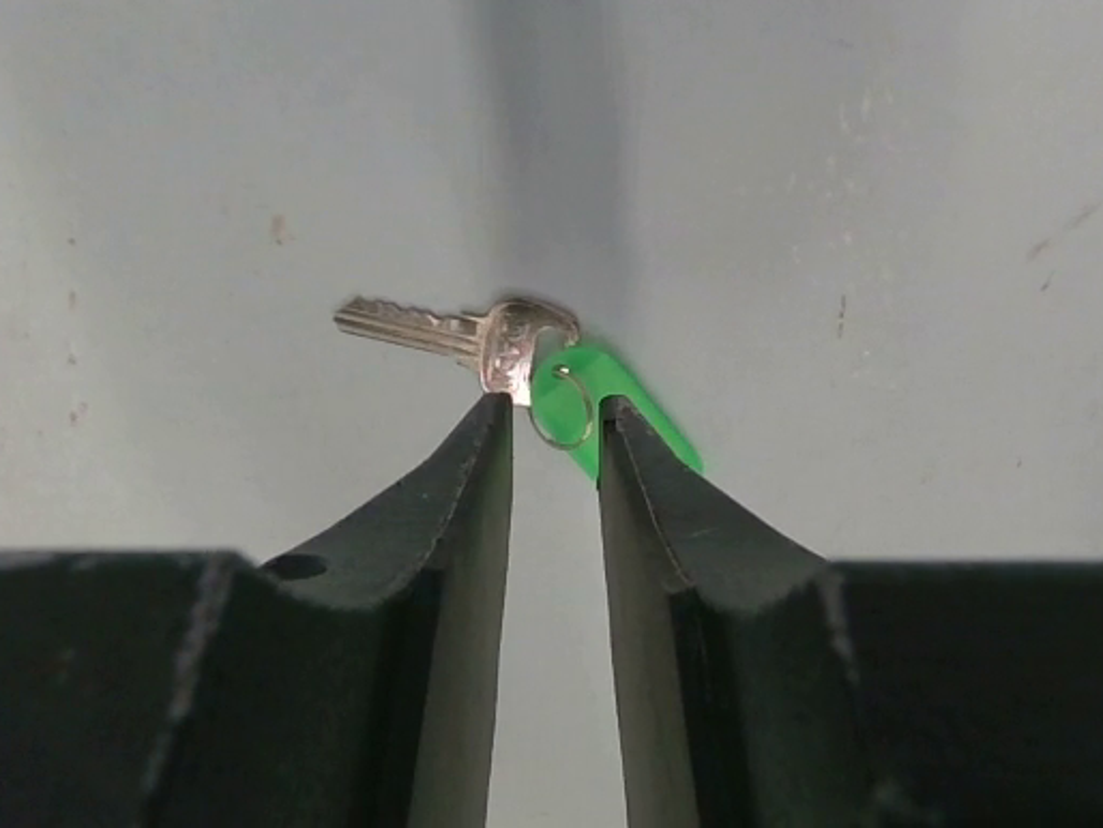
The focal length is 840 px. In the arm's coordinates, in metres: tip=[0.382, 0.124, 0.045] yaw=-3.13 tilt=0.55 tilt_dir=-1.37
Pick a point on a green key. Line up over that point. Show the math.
Green key: at (578, 376)
Where the gripper would land: (575, 341)
Error right in the picture ≈ 0.000 m
Error up in the picture ≈ -0.008 m
Picture right, in the arm's axes = (cos(yaw), sin(yaw)) = (cos(-3.13), sin(-3.13)) = (-1.000, -0.012)
Picture up, in the arm's axes = (-sin(yaw), cos(yaw)) = (0.012, -1.000)
Move = error right · picture right + error up · picture up = 0.000 · (-1.000, -0.012) + (-0.008) · (0.012, -1.000) = (0.000, 0.008) m
Goal = tip + move = (0.382, 0.124) + (0.000, 0.008) = (0.382, 0.132) m
Distance to move = √(0.000² + 0.008²) = 0.008 m
Lined up before moving (within 0.02 m)? 0.008 < 0.02, so yes
